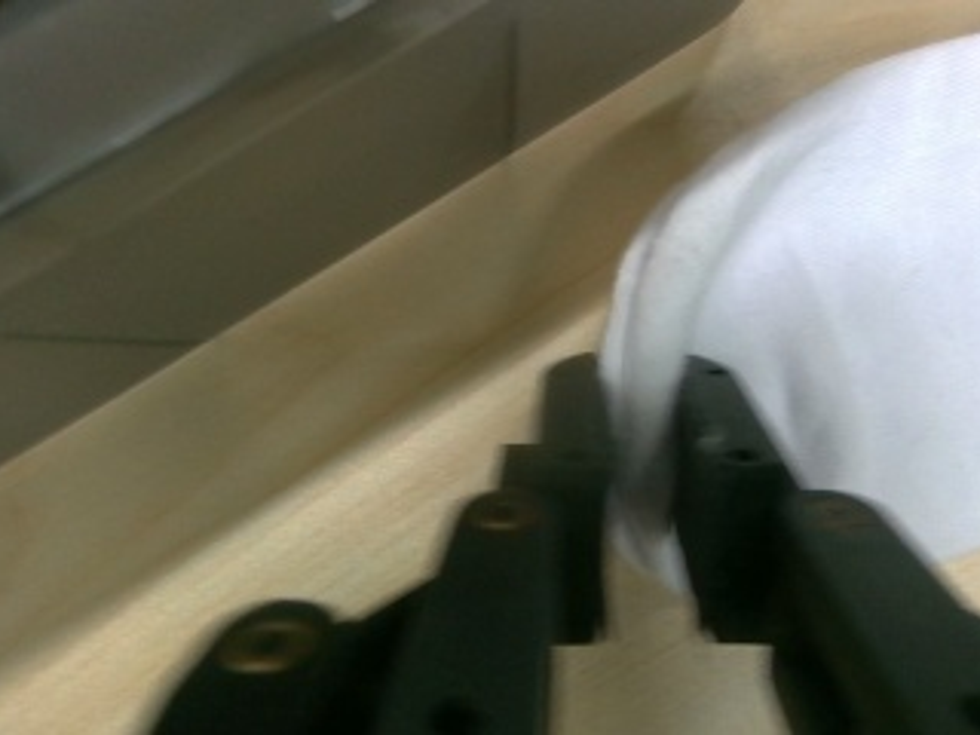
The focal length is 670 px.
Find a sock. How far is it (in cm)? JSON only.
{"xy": [966, 277], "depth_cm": 10.4}
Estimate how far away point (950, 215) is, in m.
0.104
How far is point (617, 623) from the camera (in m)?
0.117
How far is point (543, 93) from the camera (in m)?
0.093
